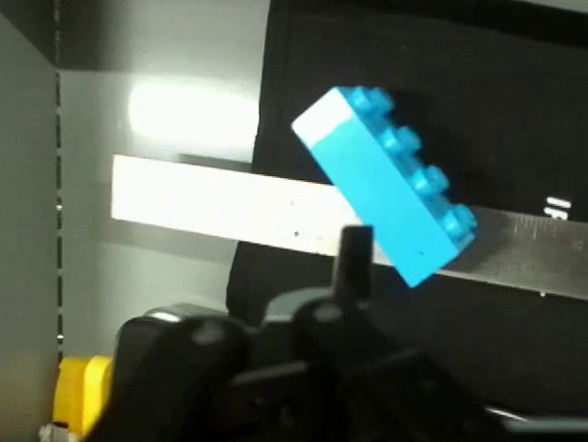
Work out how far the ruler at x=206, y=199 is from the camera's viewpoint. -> ~10.3in
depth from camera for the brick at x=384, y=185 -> ~8.9in
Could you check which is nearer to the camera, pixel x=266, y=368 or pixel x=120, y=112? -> pixel x=266, y=368
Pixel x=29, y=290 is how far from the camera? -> ~13.0in
